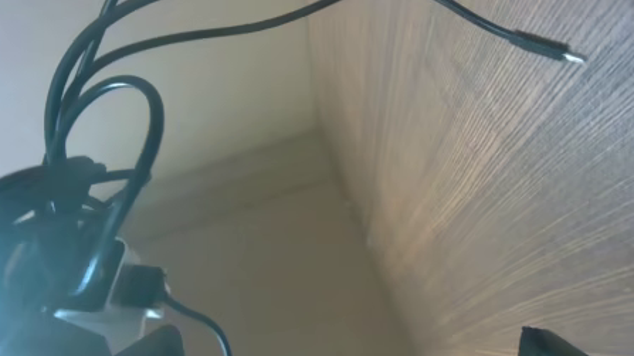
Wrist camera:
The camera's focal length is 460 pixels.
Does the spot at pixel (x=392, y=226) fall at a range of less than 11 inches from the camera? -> nope
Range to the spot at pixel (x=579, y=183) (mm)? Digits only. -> 212
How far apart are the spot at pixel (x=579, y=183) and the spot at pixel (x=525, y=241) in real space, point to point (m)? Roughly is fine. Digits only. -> 0.08
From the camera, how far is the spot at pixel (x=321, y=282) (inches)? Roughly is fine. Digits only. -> 35
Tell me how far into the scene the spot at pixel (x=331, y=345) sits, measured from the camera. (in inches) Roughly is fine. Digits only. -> 33
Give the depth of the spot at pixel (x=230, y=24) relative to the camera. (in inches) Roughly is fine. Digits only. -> 26
